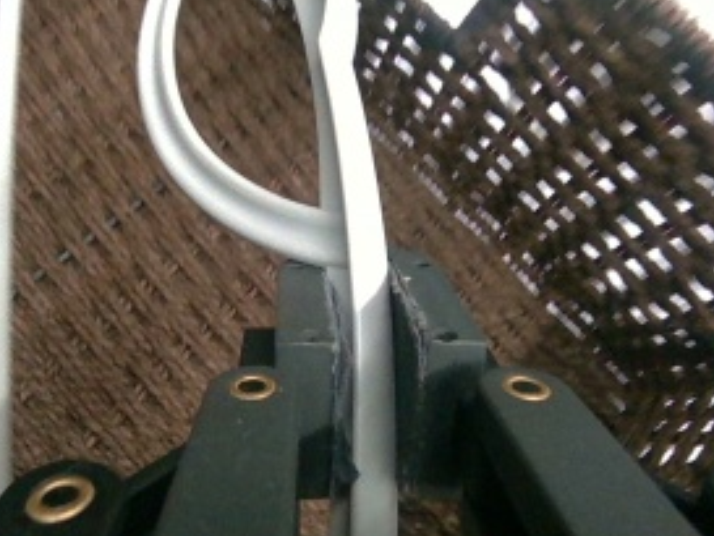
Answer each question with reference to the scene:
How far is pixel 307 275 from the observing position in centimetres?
10.6

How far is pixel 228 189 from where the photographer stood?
12.5 centimetres

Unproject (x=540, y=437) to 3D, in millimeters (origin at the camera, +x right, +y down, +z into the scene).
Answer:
(20, 19, 65)

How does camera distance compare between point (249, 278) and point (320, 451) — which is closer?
point (320, 451)

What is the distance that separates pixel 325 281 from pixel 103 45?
0.599 ft

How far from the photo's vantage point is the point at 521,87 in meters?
0.189

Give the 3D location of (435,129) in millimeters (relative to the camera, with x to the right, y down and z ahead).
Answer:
(30, -55, 227)

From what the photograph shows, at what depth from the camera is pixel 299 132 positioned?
237mm

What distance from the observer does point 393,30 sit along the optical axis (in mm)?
208

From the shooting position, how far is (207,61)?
234 mm

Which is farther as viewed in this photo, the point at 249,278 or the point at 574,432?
the point at 249,278

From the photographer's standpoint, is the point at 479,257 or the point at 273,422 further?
the point at 479,257

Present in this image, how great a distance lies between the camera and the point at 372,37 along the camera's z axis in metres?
0.217

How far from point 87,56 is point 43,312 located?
0.350 feet

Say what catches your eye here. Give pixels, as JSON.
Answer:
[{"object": "pale grey plastic hanger", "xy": [343, 184]}]

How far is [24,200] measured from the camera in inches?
7.78

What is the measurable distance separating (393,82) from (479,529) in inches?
7.29
